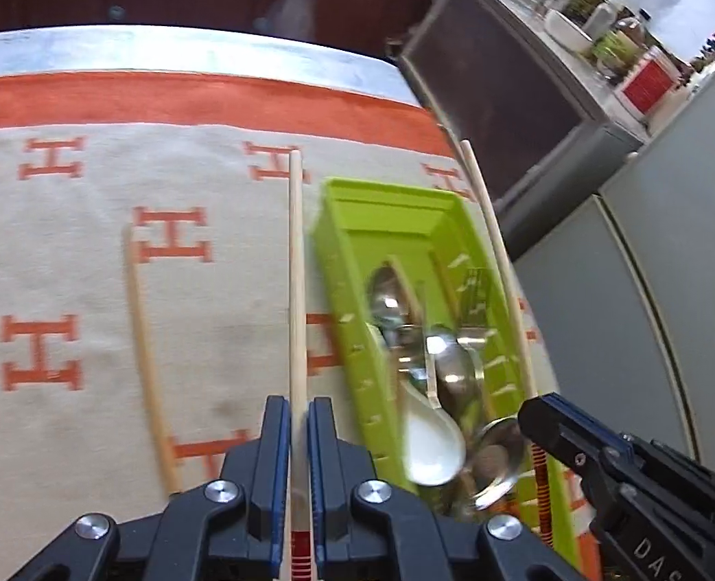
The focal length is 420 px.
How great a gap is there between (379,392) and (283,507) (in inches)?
5.54

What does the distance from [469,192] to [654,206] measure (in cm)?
36.6

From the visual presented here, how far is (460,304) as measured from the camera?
12.27 inches

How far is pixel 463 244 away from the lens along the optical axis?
316 mm

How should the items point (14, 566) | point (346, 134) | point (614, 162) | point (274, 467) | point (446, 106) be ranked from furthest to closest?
1. point (446, 106)
2. point (614, 162)
3. point (346, 134)
4. point (14, 566)
5. point (274, 467)

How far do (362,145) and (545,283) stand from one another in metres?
0.50

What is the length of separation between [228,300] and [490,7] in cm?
86.4

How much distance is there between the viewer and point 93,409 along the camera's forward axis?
0.18 metres

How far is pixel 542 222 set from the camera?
77.4 centimetres

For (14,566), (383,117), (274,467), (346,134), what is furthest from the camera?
(383,117)

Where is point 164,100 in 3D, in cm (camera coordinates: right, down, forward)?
(-15.8, -16.2, 30.3)

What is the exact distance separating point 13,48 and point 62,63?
3.08 inches

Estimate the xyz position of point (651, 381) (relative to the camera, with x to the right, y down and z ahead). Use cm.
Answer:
(45.3, 13.3, 51.8)

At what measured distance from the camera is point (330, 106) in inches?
15.22

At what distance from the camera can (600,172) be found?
0.66m

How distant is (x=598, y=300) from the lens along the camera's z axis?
620 millimetres

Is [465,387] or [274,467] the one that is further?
[465,387]

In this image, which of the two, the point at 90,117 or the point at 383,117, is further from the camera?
the point at 383,117

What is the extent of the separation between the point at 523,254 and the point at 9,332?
0.80 meters

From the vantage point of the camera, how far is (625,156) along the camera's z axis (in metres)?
0.62

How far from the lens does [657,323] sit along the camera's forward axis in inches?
20.65

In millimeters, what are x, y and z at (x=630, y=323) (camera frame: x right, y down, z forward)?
(432, 50, 561)

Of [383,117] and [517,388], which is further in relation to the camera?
[383,117]
